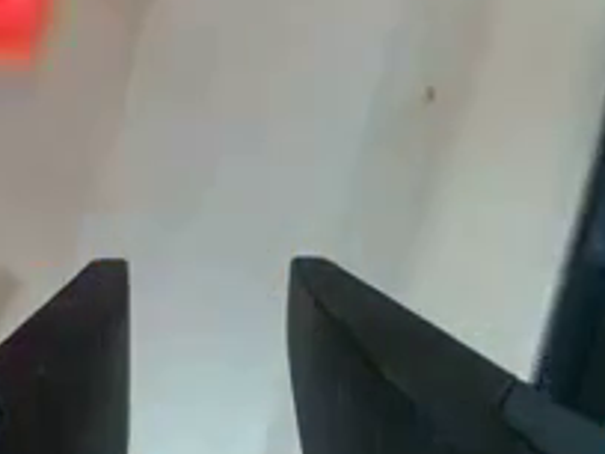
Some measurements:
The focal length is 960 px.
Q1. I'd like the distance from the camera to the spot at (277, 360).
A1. 17.2 centimetres

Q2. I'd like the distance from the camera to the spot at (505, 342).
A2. 19.4 centimetres

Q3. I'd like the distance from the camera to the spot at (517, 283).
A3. 19.4 centimetres

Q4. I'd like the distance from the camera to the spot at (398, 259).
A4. 18.1 centimetres

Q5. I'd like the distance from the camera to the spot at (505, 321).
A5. 19.3 centimetres

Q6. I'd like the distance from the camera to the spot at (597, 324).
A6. 20.2 centimetres

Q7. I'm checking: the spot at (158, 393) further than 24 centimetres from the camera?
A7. No

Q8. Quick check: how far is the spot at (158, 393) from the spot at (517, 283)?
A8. 7.3 centimetres

